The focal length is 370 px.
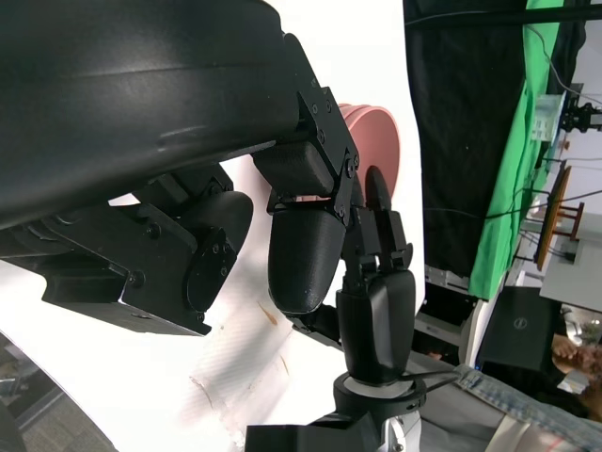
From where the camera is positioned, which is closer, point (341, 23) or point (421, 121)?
point (341, 23)

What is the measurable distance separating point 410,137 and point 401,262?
0.353 m

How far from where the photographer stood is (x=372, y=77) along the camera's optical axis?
45.2 centimetres

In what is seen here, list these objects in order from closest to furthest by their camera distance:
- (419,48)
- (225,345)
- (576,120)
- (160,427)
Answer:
(160,427)
(225,345)
(419,48)
(576,120)

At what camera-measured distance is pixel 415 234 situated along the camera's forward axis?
0.707 metres

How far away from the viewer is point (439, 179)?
0.978 metres

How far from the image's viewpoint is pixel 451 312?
57.54 inches

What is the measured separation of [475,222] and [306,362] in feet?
2.365

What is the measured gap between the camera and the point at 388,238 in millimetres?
300

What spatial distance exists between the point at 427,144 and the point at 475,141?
0.373 feet

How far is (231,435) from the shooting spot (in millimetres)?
376

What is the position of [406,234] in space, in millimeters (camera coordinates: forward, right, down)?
(672, 181, 16)

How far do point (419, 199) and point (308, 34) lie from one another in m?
0.425

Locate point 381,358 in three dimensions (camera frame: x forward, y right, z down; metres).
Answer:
(0.261, 0.053, 0.093)

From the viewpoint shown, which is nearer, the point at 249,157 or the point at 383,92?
the point at 249,157

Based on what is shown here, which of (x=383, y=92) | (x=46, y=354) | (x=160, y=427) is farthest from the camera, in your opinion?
(x=383, y=92)

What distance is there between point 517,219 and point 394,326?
40.52 inches

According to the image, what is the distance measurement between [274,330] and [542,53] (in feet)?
2.715

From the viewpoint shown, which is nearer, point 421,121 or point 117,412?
point 117,412

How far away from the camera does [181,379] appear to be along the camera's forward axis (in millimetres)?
302

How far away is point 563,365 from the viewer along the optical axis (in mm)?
1272

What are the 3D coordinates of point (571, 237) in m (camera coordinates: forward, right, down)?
(1.408, 1.011, 0.045)

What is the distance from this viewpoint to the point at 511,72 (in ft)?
2.475
